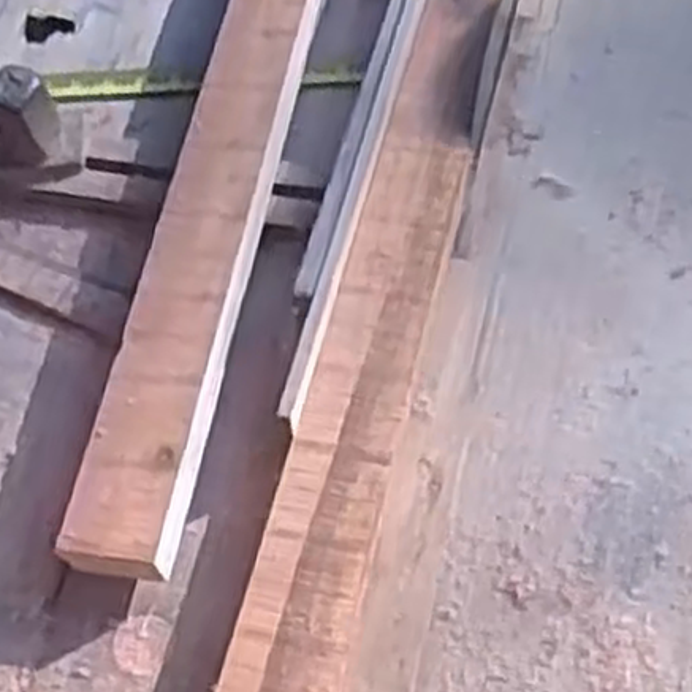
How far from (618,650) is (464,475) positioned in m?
0.133

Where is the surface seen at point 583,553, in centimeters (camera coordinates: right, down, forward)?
(13.5, 11.8, 66.1)

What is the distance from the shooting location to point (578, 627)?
25.08 inches

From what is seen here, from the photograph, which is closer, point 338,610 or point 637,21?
point 338,610

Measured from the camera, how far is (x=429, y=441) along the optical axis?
27.95 inches

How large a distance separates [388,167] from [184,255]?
152 millimetres

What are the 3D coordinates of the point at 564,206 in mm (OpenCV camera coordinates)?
(150, -96, 806)

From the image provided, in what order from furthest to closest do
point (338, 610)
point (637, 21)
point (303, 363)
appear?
point (637, 21) > point (303, 363) > point (338, 610)

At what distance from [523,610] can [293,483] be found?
14.6 cm

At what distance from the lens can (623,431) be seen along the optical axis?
702mm

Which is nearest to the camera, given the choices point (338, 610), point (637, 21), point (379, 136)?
point (338, 610)

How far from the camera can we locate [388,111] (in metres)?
0.812

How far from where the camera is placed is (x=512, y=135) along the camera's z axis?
84.4 centimetres

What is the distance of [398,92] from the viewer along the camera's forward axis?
82.4 cm

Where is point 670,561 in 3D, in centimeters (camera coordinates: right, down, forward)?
(18.2, 12.1, 65.3)

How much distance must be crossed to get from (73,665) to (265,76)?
0.417 m

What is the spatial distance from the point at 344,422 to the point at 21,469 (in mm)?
205

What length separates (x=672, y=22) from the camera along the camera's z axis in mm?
902

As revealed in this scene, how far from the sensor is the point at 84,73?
35.87 inches

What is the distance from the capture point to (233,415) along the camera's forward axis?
0.718 meters

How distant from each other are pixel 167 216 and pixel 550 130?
0.939 ft

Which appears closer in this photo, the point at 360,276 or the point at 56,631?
the point at 56,631

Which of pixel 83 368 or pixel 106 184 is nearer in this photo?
pixel 83 368
